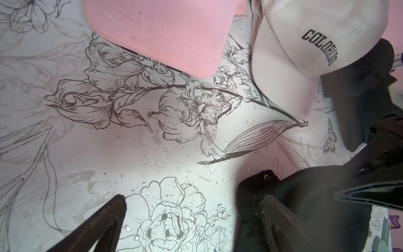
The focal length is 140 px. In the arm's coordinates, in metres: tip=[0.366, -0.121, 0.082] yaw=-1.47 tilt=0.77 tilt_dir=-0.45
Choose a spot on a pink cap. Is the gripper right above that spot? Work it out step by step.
Pink cap: at (163, 32)
Spot straight below the gripper: (165, 181)
Gap right in the image ≈ -0.020 m
Gap up in the image ≈ 0.129 m
Image right, in the arm's axes = (cos(yaw), sin(yaw)) = (cos(-1.47), sin(-1.47)) = (0.101, -0.995)
Image up, in the arm's axes = (-sin(yaw), cos(yaw)) = (0.995, 0.101)
Move = gap right × image right + gap up × image up = -0.020 × (0.101, -0.995) + 0.129 × (0.995, 0.101) = (0.126, 0.033) m
Target = tip + move = (0.366, -0.121) + (0.126, 0.033) = (0.492, -0.088) m
Length of the move = √(0.126² + 0.033²) = 0.130 m
Lined up (within 0.02 m)? 0.130 ≥ 0.02, so no
